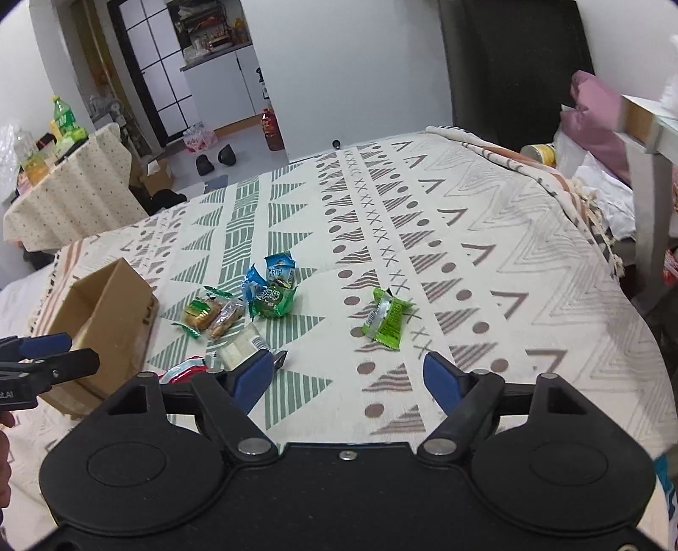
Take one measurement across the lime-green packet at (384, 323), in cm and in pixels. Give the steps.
Real span ~ 5.1 cm
Opposite edges: (378, 342), (393, 296)
Span in pixels = sqrt((393 - 378)**2 + (342 - 296)**2) = 48 px
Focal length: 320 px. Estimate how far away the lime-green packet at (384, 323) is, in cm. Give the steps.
Depth = focal length * real span / span in pixels = 320 * 5.1 / 48 = 34.0 cm
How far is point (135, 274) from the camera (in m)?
0.384
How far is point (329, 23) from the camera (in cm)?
111.0
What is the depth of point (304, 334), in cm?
35.2
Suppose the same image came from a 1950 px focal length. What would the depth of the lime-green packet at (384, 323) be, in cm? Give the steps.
Depth = focal length * real span / span in pixels = 1950 * 5.1 / 48 = 207.2 cm
